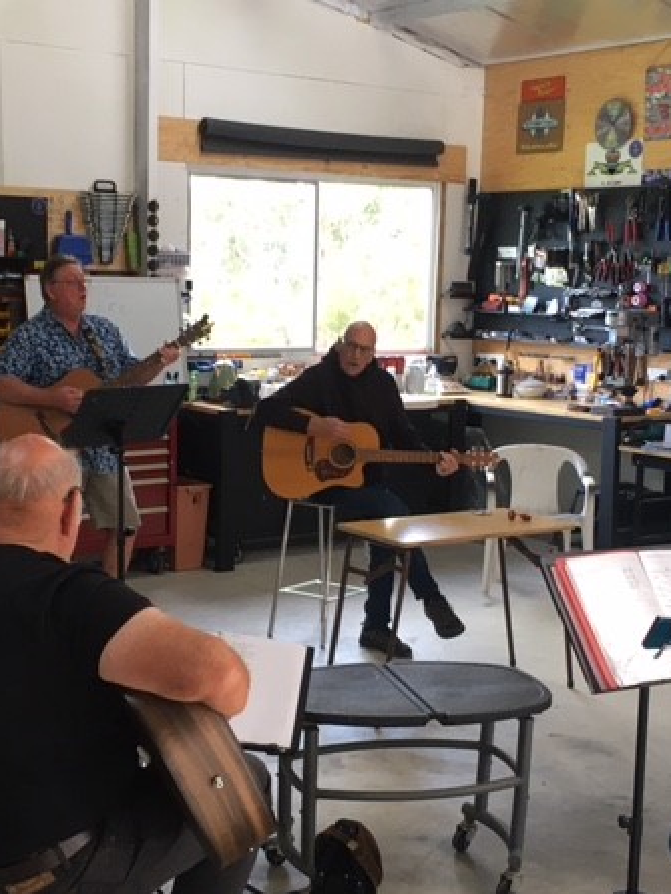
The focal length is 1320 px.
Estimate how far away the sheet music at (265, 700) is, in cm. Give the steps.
Endpoints: (265, 637), (265, 752)
Physical size ≈ 25.8 cm
Size in pixels = 752 − 637 = 115 px
Depth = focal length × physical size / size in pixels = 1320 × 25.8 / 115 = 296.1 cm
